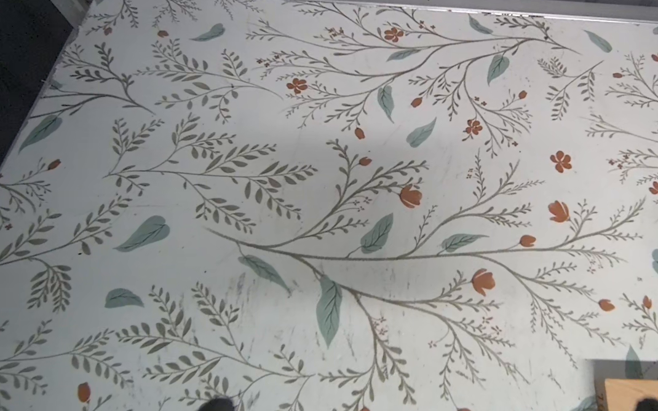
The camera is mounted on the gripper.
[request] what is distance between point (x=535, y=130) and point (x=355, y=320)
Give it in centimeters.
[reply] roughly 18.7 cm
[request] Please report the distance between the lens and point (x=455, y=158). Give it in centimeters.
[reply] roughly 29.4 cm
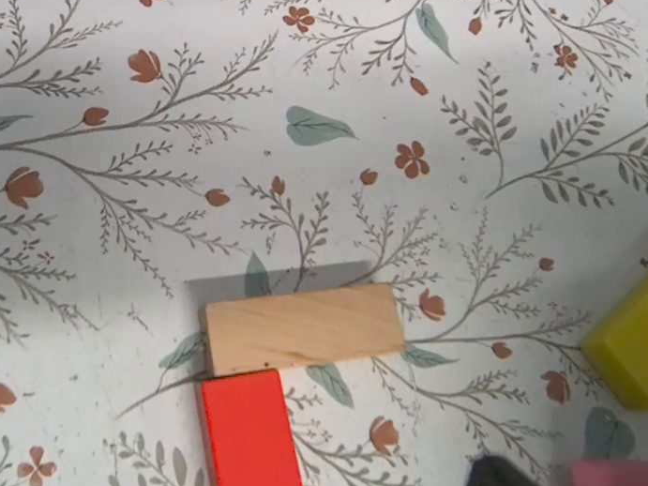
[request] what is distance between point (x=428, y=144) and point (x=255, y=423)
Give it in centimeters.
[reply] roughly 14.4 cm
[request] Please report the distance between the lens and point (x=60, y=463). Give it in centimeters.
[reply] roughly 22.0 cm
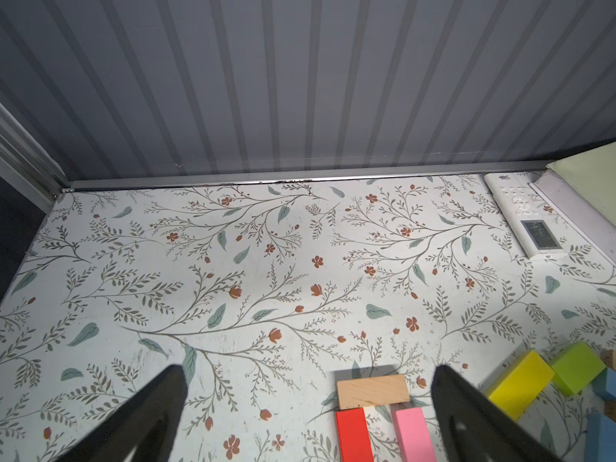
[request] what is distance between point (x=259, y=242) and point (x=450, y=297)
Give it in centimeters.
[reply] roughly 27.2 cm
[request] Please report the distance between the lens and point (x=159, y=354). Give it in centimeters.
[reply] roughly 29.6 cm
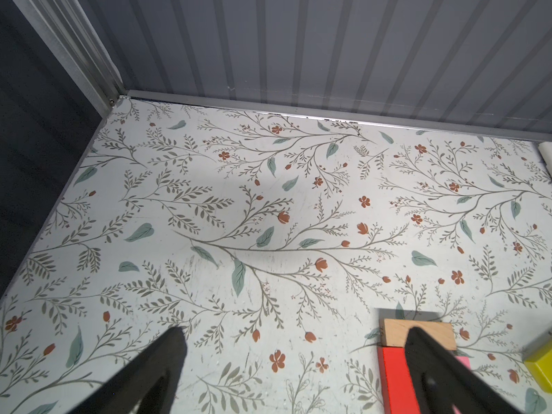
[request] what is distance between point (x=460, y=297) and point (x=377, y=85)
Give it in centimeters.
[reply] roughly 32.2 cm
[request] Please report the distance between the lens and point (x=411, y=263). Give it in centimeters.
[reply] roughly 28.0 cm
